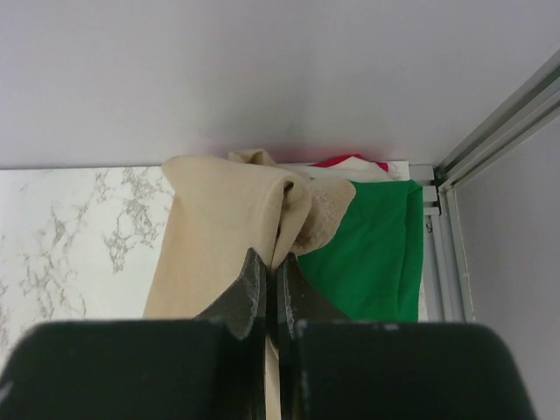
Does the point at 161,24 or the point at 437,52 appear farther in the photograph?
the point at 437,52

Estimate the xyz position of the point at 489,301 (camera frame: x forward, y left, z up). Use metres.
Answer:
(0.379, -0.236, -0.101)

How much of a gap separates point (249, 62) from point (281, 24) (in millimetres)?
45

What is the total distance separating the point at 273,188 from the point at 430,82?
0.23m

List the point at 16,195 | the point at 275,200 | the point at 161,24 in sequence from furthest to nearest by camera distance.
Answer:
the point at 16,195 > the point at 161,24 > the point at 275,200

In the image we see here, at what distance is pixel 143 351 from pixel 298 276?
0.08m

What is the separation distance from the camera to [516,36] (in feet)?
0.79

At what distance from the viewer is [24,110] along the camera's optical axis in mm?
326

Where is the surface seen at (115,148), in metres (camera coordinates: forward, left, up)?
(0.405, 0.194, 0.074)

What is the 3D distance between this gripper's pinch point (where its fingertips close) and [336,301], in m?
0.19

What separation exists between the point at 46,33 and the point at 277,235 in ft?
0.76

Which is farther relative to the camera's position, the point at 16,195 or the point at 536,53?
the point at 16,195

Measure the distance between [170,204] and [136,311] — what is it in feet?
0.44

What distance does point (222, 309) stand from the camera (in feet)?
0.28

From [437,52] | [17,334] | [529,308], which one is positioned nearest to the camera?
[437,52]

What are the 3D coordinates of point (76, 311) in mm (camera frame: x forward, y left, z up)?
(399, 238, -118)

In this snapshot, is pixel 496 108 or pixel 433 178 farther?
pixel 433 178

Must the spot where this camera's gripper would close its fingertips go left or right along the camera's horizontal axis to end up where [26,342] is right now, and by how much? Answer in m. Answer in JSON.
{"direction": "left", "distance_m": 0.023}

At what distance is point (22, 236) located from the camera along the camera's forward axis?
16.75 inches

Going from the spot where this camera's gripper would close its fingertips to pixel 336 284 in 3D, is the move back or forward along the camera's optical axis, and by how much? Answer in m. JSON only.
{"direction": "forward", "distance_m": 0.170}

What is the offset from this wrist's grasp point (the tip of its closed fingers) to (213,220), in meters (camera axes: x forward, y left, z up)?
(0.038, 0.033, 0.016)

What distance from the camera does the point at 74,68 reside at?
269mm

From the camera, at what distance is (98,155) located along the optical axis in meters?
0.42

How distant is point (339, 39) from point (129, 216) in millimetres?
325

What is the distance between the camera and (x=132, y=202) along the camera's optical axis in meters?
0.44

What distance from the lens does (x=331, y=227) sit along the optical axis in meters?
0.15

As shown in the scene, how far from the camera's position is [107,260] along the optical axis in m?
0.41
